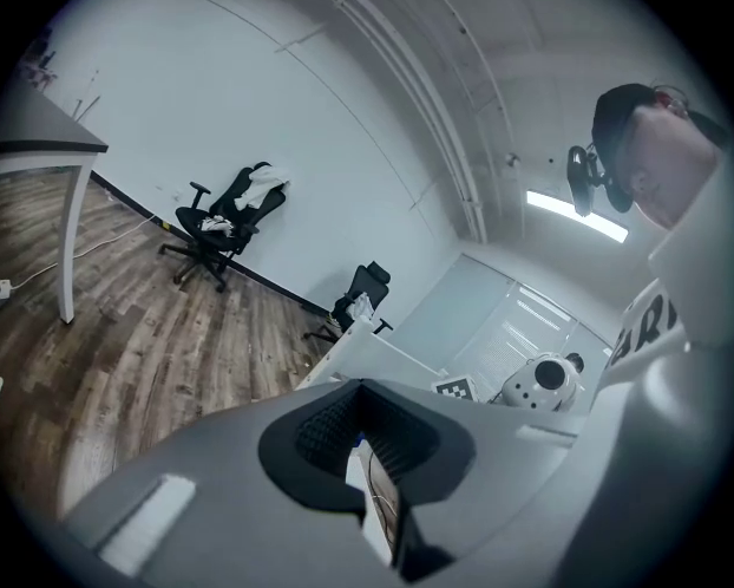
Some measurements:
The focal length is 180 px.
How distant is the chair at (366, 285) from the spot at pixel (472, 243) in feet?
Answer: My estimate is 8.0 ft.
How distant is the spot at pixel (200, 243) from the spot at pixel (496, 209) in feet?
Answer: My estimate is 14.2 ft.
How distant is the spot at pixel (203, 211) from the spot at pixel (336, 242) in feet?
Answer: My estimate is 4.9 ft.
